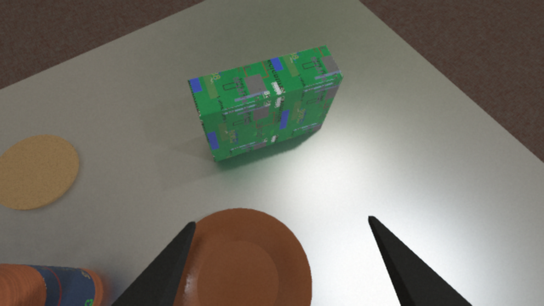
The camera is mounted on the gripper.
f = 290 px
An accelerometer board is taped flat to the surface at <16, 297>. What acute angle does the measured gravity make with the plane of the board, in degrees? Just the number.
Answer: 25
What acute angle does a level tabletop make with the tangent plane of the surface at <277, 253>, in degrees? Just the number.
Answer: 28
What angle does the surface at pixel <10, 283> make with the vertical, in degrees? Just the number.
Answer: 25
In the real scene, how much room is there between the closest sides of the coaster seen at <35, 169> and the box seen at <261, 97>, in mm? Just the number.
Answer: 144
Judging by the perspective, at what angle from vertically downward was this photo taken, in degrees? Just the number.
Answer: 24
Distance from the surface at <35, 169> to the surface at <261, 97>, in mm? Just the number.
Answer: 267
